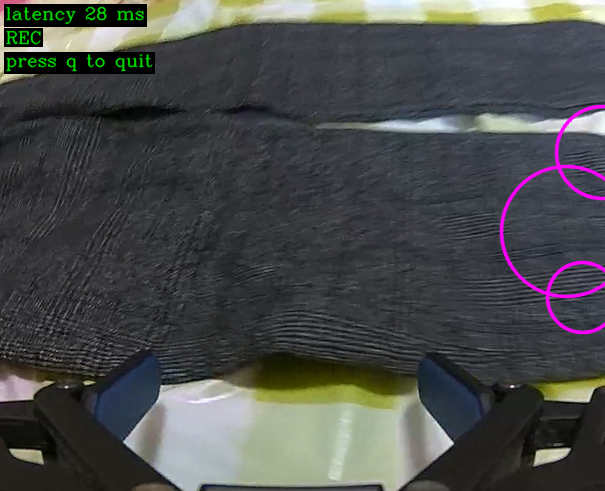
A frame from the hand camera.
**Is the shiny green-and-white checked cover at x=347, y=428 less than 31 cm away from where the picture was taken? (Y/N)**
Y

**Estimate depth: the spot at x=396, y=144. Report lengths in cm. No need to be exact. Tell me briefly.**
Around 25 cm.

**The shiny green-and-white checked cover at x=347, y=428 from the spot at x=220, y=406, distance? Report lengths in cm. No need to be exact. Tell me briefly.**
About 5 cm apart.

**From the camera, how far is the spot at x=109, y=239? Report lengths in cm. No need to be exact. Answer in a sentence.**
It's about 22 cm away.

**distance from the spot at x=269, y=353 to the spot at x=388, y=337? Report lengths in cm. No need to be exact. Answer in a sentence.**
I get 5 cm.

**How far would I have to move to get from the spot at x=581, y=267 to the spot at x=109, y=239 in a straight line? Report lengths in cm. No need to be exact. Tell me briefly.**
About 23 cm.

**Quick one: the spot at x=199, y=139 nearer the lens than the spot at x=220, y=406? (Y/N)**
N

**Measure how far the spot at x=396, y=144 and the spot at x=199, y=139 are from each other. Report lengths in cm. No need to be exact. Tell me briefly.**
11 cm

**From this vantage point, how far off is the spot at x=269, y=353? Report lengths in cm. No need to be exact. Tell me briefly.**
Estimated at 18 cm.

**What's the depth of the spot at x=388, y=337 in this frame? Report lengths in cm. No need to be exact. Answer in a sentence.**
I'd estimate 18 cm.

